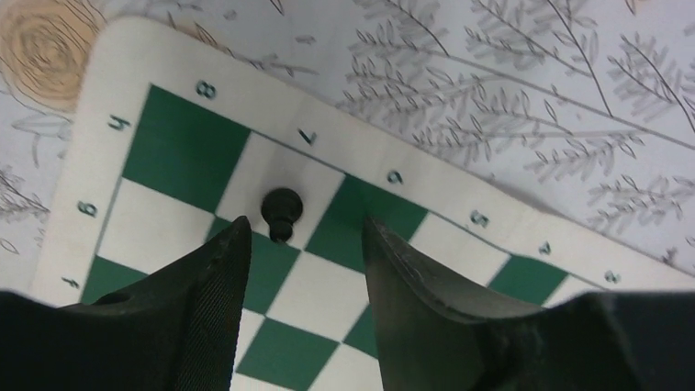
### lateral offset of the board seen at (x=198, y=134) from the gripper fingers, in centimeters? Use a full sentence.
The sideways correction needed to align the end effector with the board seen at (x=198, y=134) is 3.8 centimeters left.

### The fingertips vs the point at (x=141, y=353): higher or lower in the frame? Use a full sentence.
In the frame, the fingertips appear higher than the point at (x=141, y=353).

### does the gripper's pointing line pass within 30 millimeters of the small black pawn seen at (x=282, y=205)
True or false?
true

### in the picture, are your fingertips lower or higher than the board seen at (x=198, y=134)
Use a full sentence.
In the picture, the fingertips appear lower than the board seen at (x=198, y=134).

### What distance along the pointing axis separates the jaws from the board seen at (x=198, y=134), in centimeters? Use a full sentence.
Counting only the direction the gripper points, the board seen at (x=198, y=134) is ahead of the jaw tips by 1.8 centimeters.

